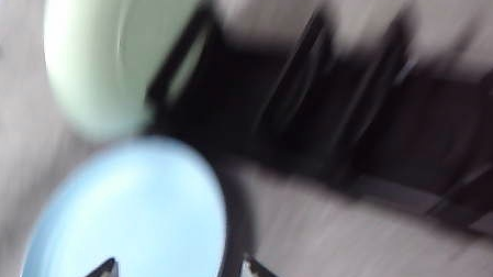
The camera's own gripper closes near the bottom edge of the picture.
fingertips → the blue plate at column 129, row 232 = 0.303 m
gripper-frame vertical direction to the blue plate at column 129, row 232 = down
